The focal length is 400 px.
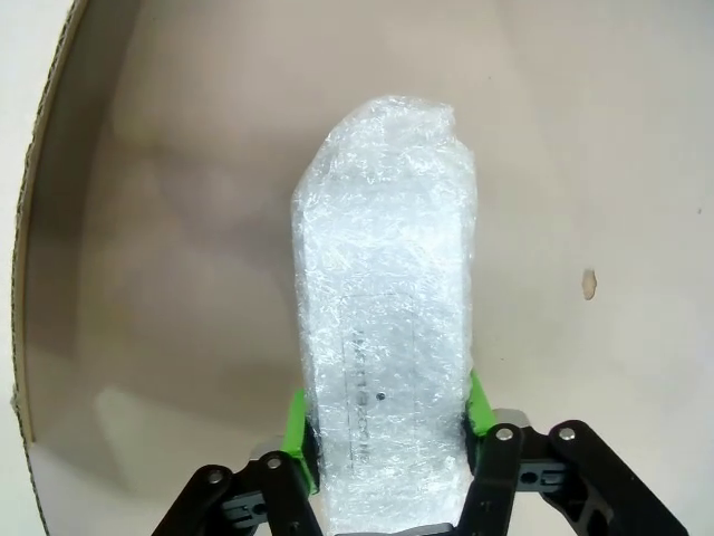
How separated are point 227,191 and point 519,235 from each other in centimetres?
14.3

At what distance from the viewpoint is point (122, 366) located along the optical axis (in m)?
0.20

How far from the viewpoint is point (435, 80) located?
0.17 m

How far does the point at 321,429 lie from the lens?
116 millimetres

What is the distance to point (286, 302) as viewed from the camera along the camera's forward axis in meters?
0.19

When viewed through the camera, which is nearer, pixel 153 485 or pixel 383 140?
pixel 383 140

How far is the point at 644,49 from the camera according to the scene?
16.6 centimetres

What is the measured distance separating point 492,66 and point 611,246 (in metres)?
0.11

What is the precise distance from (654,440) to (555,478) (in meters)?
0.20

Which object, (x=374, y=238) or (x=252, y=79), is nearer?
(x=374, y=238)

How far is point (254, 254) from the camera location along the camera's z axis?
0.624 feet

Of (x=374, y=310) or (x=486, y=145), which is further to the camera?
(x=486, y=145)

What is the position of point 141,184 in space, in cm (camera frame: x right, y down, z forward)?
(-11.1, -4.5, 18.6)

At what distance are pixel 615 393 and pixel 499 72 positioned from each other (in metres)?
0.19

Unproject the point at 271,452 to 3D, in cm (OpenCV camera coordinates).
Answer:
(-2.3, 4.9, 10.1)

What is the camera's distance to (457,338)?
113mm

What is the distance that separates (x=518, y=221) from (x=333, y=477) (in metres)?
0.14

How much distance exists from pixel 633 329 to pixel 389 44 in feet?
0.67

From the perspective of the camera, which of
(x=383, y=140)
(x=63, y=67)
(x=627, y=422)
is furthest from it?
(x=627, y=422)

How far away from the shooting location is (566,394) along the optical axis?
199 mm

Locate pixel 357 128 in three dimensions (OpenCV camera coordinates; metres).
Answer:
(0.000, -0.039, 0.106)

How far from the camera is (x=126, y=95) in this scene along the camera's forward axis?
0.18 metres

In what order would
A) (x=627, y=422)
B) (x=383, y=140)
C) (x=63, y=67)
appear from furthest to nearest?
1. (x=627, y=422)
2. (x=63, y=67)
3. (x=383, y=140)
